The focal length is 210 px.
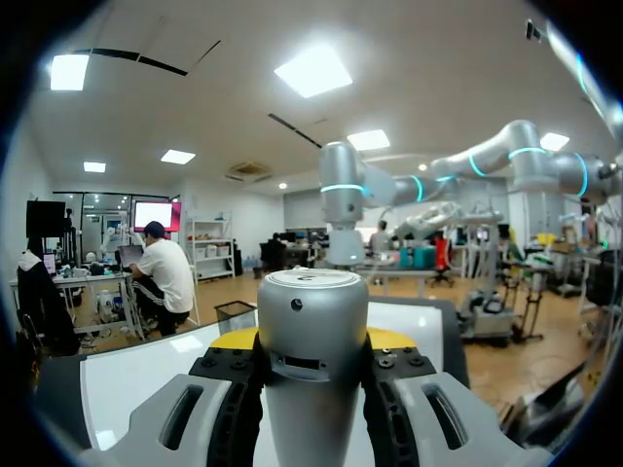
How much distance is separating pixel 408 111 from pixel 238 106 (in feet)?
7.162

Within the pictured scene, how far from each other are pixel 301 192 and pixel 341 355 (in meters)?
6.215

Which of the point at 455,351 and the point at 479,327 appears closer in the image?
the point at 455,351

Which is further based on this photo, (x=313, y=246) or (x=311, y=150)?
(x=313, y=246)

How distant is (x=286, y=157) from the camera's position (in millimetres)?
3856

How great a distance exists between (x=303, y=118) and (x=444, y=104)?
1.913 metres

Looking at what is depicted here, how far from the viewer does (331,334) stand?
72 mm

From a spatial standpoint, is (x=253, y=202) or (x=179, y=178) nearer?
(x=179, y=178)

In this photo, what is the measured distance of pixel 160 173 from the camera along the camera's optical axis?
11.850ft

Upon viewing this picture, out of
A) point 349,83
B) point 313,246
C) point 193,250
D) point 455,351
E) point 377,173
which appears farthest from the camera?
point 313,246

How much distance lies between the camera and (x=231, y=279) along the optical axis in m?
4.694

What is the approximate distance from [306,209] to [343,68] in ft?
15.315

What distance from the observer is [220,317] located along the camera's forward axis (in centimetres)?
40.8

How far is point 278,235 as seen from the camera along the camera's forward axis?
6117mm

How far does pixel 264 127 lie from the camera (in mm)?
2653

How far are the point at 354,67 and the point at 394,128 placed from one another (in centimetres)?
146.4

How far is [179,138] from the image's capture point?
2.459 m

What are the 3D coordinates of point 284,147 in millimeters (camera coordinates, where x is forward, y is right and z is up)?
(3394, -571, 1671)

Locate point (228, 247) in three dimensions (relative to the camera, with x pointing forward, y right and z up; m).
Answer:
(4.996, -2.284, -0.176)

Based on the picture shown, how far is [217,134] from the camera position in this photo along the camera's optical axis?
103.50 inches

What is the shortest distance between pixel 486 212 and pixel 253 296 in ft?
11.719

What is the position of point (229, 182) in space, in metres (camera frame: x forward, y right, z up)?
(5.158, -2.402, 1.607)

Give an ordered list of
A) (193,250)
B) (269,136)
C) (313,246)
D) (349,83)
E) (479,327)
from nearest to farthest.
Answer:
1. (479,327)
2. (349,83)
3. (269,136)
4. (193,250)
5. (313,246)
